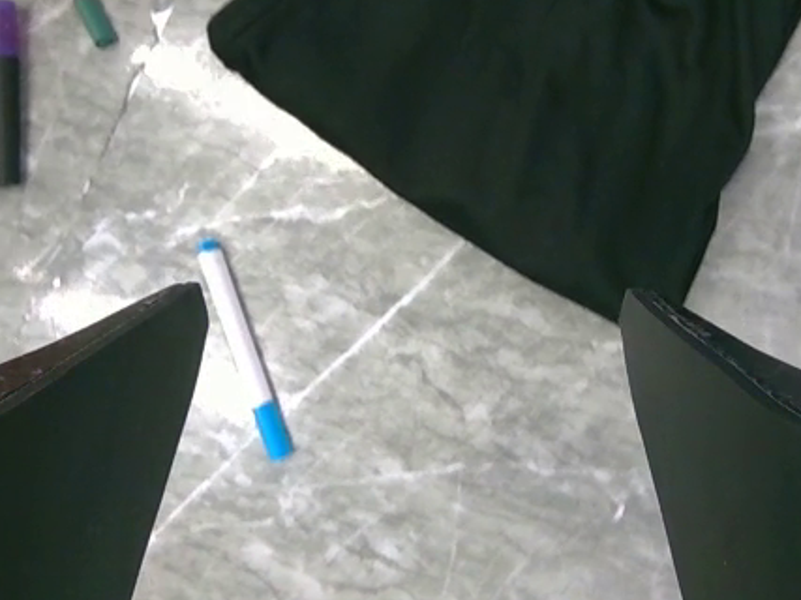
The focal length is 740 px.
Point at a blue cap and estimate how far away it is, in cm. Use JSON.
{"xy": [272, 426], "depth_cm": 39.0}
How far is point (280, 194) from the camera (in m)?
0.405
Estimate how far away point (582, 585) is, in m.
0.377
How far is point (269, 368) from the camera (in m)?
0.399
